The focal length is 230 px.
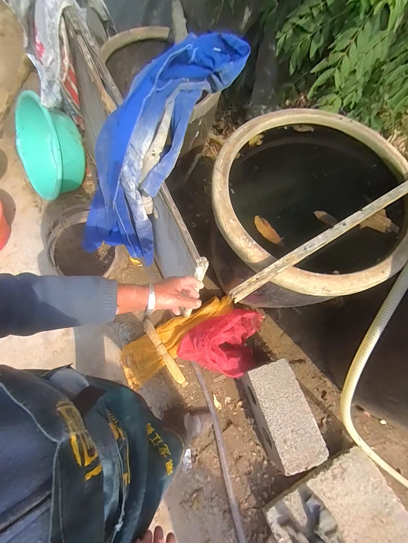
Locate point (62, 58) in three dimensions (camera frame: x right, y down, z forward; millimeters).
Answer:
(-573, -844, 945)

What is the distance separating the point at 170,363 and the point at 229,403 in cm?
36.0

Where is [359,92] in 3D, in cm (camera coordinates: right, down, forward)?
(66.8, -77.4, 108.6)

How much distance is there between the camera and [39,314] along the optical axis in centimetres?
31.8

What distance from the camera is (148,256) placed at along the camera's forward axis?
108.9cm

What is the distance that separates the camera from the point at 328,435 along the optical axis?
109.2 centimetres

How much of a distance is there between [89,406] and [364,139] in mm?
1063

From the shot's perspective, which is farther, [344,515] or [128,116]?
[344,515]

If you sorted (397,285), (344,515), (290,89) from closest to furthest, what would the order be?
(397,285)
(344,515)
(290,89)

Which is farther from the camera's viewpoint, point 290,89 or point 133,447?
point 290,89

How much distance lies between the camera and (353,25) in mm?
915

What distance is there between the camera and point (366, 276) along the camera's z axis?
606 mm

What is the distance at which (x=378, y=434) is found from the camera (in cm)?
110.6

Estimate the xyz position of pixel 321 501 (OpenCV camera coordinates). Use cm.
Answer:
(45.9, 91.5, 86.8)

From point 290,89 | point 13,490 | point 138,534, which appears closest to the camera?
point 13,490

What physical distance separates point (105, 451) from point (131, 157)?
0.68 m

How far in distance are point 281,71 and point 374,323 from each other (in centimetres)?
147.3

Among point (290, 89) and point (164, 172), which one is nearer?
point (164, 172)

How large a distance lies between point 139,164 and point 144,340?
0.84 meters

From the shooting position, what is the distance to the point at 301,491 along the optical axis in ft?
2.97

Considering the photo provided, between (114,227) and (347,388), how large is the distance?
108.0cm

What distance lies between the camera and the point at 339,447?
1059 millimetres

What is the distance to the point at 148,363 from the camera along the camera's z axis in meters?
1.12
